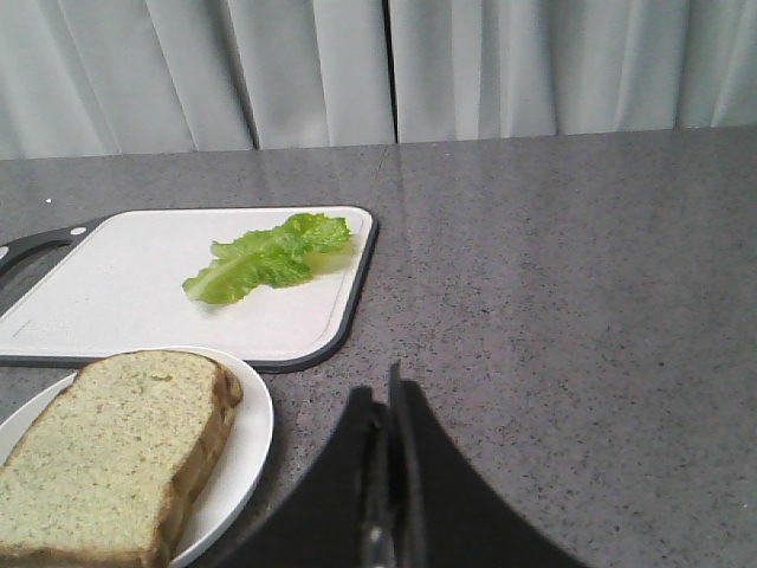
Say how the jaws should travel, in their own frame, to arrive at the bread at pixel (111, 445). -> Using the gripper's own axes, the move from the fingertips to the bread at pixel (111, 445) is 15.1 centimetres to the left, 13.5 centimetres down and 17.3 centimetres forward.
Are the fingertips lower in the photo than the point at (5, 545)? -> No.
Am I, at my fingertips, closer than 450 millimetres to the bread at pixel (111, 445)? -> yes
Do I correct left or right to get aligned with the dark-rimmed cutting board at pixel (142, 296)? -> Pretty sure it's left.
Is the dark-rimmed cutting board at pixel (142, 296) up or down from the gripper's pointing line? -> Go down.
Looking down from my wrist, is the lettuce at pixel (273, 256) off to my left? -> yes
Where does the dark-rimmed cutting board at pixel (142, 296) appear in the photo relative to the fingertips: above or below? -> In the photo, the dark-rimmed cutting board at pixel (142, 296) is above the fingertips.
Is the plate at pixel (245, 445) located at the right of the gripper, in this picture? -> no
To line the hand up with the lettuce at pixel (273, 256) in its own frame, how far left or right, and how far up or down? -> It's 9.5 centimetres to the left and 9.8 centimetres down in the gripper's frame.
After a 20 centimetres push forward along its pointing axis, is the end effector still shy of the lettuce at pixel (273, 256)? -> yes
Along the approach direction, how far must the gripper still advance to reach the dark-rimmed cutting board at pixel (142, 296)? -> 37.3 centimetres in the pointing direction.
